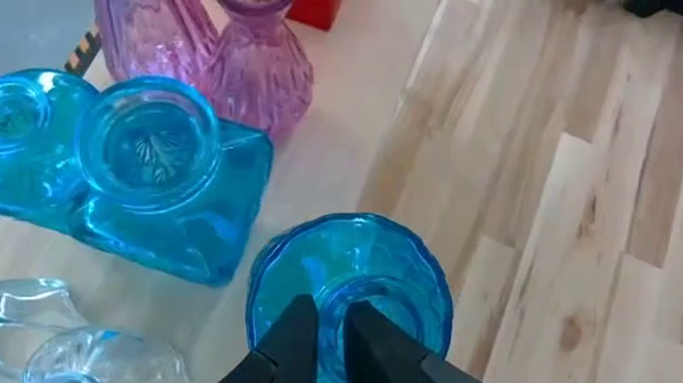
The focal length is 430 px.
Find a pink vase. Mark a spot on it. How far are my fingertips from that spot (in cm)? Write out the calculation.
Where the fingertips would meet: at (334, 317), depth ≈ 11.0 cm
Pink vase: at (257, 86), depth ≈ 21.8 cm
Forward = object depth - fingertip depth = 21.8 - 11.0 = 10.8 cm
Right of the fingertips ≈ -2.9 cm
Down from the fingertips ≈ -9.8 cm
Straight-line distance = √(forward² + right² + down²) = √(10.8² + (-2.9)² + (-9.8)²) = 14.9 cm
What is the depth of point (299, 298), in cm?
10.4
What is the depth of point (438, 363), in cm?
7.0
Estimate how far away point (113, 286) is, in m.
0.247
